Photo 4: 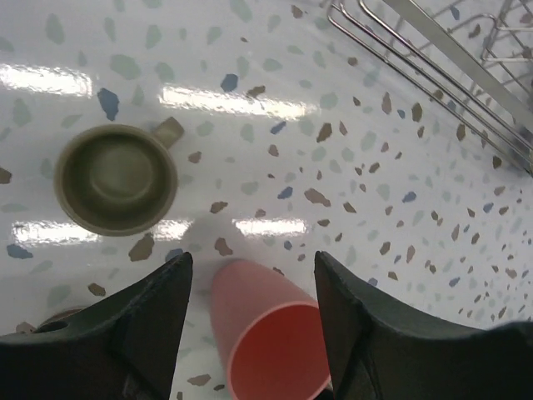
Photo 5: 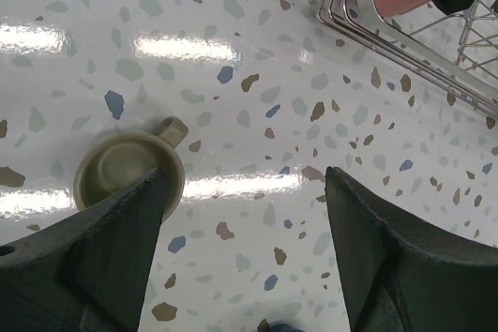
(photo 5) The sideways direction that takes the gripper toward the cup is left.
